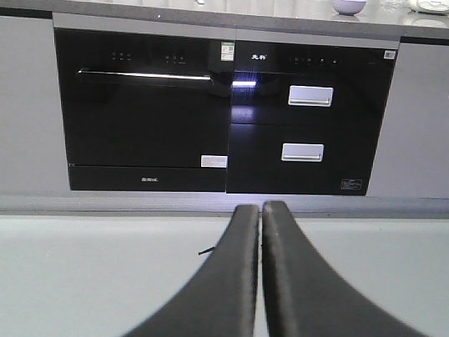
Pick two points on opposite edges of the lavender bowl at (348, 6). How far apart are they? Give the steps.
True size ~ 11.3 cm
Edge pixels: (333, 5), (363, 7)
Size in pixels = sqrt((363 - 333)**2 + (7 - 5)**2) = 30 px
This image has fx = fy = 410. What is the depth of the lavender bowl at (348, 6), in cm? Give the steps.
Distance from the camera = focal length * true size / size in pixels = 410 * 11.3 / 30 = 154.4 cm
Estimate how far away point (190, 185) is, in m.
1.639
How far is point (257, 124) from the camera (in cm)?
156.2
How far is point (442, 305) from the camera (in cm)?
135.8
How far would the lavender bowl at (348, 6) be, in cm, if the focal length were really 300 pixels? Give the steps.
Distance from the camera = focal length * true size / size in pixels = 300 * 11.3 / 30 = 113.0 cm
